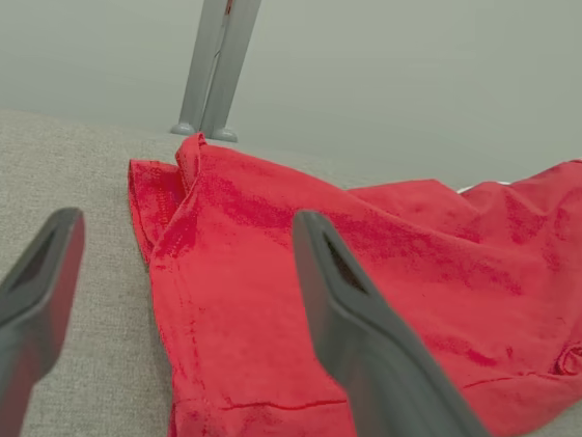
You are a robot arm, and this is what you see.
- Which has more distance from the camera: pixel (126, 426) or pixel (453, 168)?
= pixel (453, 168)
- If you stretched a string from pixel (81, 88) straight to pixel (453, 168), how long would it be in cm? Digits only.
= 64.1
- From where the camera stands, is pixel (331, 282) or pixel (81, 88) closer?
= pixel (331, 282)
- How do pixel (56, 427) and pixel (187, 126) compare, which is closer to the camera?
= pixel (56, 427)
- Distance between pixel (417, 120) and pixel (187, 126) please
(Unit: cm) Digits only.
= 37.4
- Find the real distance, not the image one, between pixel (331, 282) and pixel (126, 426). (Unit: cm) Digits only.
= 14.1
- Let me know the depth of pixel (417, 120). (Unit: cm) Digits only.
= 87.5
